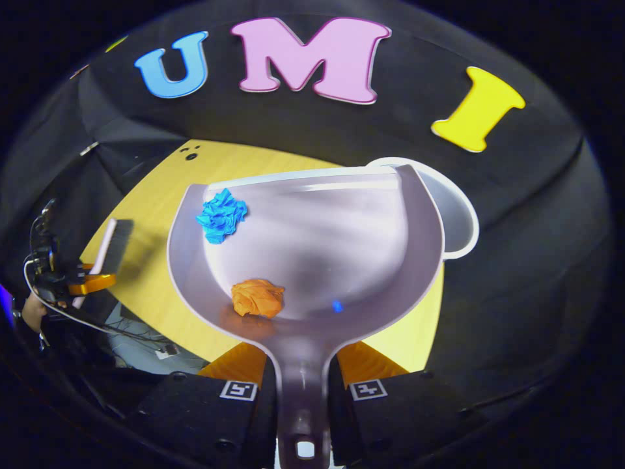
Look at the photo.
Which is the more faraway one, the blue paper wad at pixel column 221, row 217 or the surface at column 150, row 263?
That's the surface at column 150, row 263.

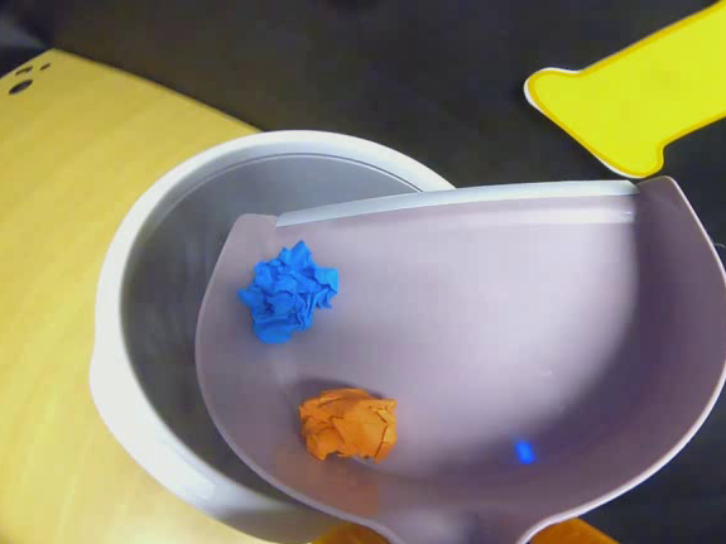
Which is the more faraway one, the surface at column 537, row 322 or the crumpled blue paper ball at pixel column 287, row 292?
That's the crumpled blue paper ball at pixel column 287, row 292.

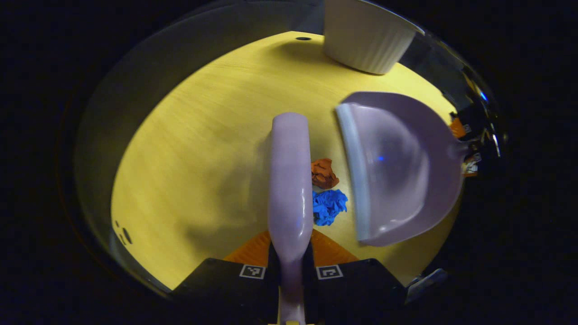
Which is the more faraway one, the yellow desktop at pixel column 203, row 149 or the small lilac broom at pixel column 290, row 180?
That's the yellow desktop.

